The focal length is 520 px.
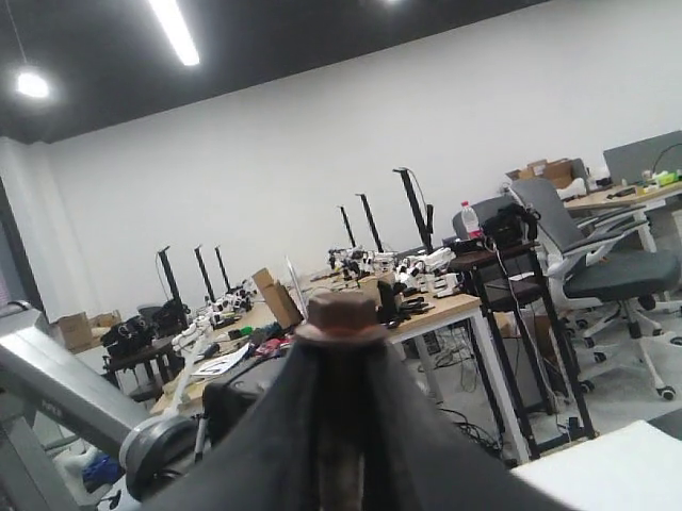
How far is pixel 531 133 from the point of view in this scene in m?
4.590

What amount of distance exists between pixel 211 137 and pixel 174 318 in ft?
7.135

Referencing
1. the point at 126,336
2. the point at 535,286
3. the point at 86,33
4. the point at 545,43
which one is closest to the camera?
the point at 535,286

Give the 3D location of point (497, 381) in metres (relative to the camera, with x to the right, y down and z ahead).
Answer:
(0.578, 0.561, 1.957)

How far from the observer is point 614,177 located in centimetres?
371.2

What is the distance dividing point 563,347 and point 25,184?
4466 millimetres

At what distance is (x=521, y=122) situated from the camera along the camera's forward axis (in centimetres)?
459.7

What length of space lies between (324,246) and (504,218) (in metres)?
2.659

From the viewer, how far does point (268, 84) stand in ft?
15.544

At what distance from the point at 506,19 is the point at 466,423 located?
369.0 cm

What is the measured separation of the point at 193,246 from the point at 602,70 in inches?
154.04

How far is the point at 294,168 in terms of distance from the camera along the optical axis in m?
4.686

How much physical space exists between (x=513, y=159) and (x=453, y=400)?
2.492m

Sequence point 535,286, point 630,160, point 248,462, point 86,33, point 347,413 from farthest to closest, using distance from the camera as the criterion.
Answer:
1. point 86,33
2. point 630,160
3. point 535,286
4. point 347,413
5. point 248,462

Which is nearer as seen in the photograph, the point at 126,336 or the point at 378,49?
the point at 126,336

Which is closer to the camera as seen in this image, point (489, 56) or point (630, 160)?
point (630, 160)

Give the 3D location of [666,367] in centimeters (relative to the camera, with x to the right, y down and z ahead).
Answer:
(153.9, 64.8, 249.9)

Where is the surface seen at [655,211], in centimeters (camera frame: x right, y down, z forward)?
(199.0, -12.6, 334.3)

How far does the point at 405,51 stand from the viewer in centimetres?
470.4

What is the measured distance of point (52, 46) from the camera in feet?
13.835

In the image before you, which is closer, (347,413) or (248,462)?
(248,462)

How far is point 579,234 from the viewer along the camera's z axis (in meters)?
2.645

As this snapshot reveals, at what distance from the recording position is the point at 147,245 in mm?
4712
